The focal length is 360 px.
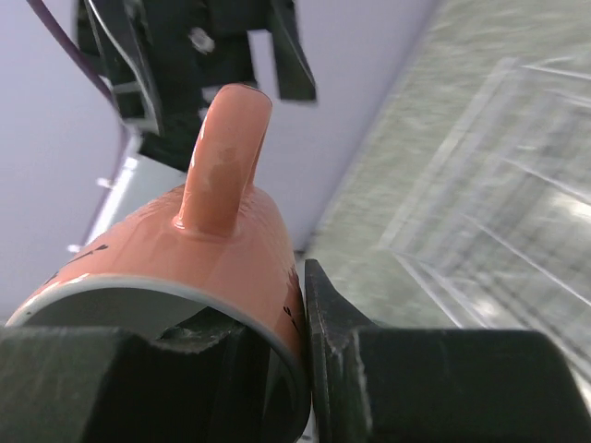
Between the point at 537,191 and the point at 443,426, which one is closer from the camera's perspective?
the point at 443,426

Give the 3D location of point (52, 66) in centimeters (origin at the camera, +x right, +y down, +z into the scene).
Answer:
(-40.4, -24.7, 58.0)

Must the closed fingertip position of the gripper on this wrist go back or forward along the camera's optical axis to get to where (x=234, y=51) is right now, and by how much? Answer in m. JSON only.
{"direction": "forward", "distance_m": 0.124}

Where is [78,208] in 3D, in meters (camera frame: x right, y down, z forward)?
(-0.433, -0.022, 0.695)

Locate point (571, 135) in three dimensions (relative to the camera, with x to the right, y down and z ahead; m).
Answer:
(0.331, -0.104, 0.442)

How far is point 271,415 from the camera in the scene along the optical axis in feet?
0.368

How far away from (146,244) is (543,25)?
0.637 metres

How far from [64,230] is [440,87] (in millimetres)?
766

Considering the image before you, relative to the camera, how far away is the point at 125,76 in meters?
0.236

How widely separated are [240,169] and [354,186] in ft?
2.345

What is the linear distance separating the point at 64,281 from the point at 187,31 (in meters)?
0.226

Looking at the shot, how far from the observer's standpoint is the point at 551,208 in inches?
17.26

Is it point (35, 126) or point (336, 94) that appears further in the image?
point (336, 94)

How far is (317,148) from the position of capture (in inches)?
31.35

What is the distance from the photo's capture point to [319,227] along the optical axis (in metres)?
0.901

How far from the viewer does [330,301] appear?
9.5 cm

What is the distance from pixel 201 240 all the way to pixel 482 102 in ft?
1.947

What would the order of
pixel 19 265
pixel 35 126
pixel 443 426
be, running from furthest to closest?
pixel 19 265 → pixel 35 126 → pixel 443 426

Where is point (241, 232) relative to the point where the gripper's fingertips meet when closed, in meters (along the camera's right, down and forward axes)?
(-0.013, -0.015, -0.038)

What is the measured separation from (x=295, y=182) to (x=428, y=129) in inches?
12.10

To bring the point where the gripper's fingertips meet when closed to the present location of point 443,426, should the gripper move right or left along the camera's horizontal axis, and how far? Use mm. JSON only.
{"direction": "right", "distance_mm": 17}

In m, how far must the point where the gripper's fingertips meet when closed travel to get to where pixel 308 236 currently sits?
0.758

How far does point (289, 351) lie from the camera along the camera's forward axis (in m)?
0.091

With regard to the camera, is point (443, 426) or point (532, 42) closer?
point (443, 426)

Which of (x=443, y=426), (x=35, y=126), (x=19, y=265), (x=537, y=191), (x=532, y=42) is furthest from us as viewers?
(x=19, y=265)

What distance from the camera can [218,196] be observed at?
0.323ft

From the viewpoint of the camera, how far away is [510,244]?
0.470 m
